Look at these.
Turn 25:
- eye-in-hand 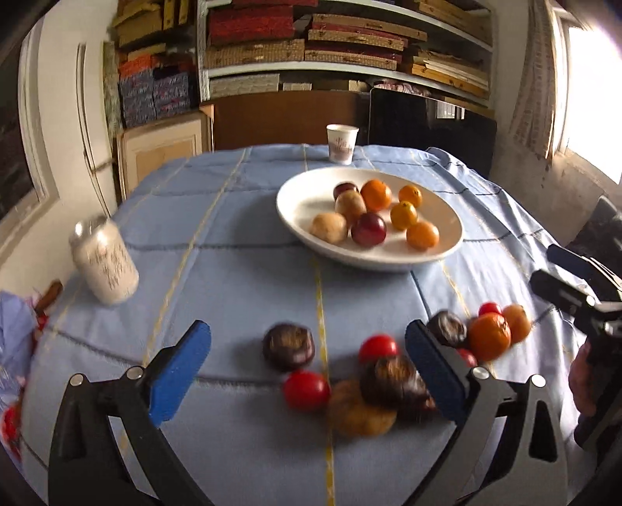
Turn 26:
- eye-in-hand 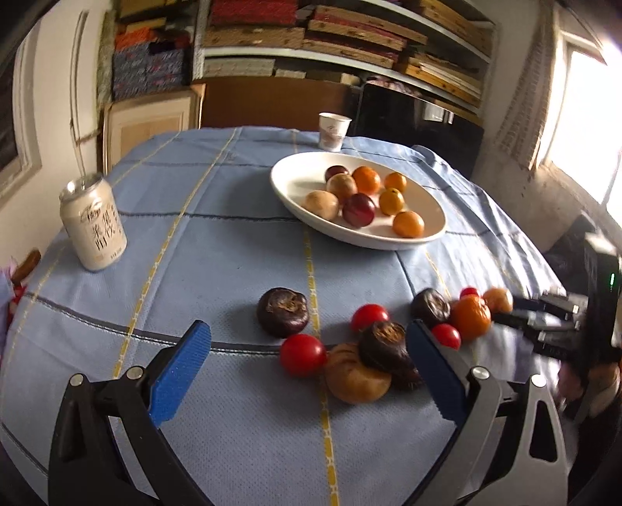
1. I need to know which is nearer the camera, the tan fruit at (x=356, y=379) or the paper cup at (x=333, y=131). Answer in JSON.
{"result": "tan fruit"}
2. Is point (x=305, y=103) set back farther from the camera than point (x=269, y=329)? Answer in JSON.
{"result": true}
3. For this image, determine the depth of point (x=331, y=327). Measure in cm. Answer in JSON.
{"result_cm": 19.3}
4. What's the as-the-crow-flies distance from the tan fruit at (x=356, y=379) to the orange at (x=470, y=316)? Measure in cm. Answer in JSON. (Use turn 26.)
{"result_cm": 13.3}
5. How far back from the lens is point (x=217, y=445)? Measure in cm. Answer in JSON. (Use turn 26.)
{"result_cm": 10.9}
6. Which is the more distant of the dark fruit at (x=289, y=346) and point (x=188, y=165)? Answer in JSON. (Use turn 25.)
{"result": "point (x=188, y=165)"}
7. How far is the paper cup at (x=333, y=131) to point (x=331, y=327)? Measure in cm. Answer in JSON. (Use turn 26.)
{"result_cm": 45.6}
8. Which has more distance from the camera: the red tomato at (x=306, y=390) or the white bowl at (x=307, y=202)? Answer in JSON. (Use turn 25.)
{"result": "white bowl"}
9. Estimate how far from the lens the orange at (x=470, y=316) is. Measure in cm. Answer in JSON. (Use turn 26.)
{"result_cm": 18.0}
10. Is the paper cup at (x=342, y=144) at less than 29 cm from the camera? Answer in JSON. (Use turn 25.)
{"result": false}
